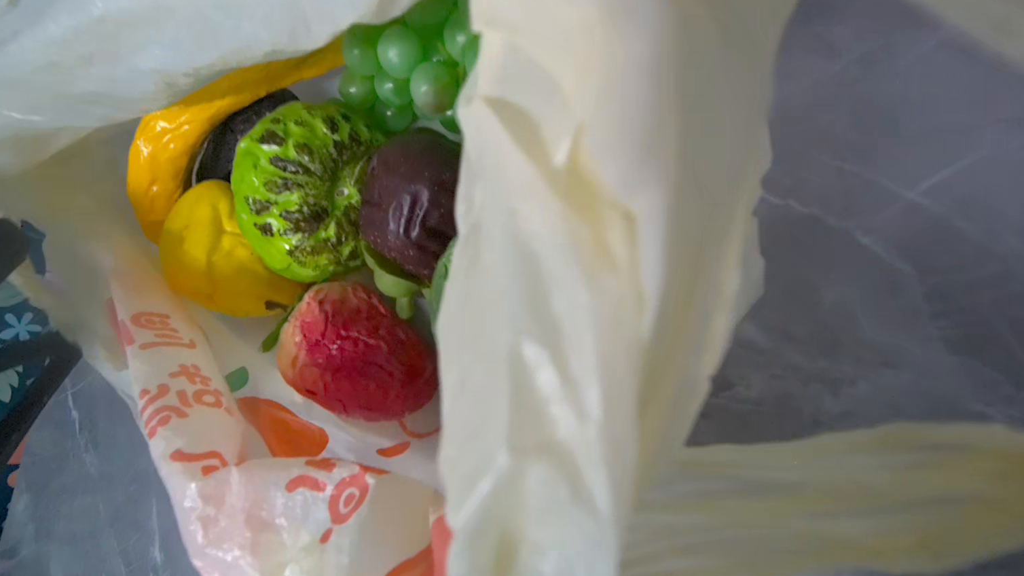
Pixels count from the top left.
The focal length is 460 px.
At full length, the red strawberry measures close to 0.06 m.
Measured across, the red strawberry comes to 0.04 m.
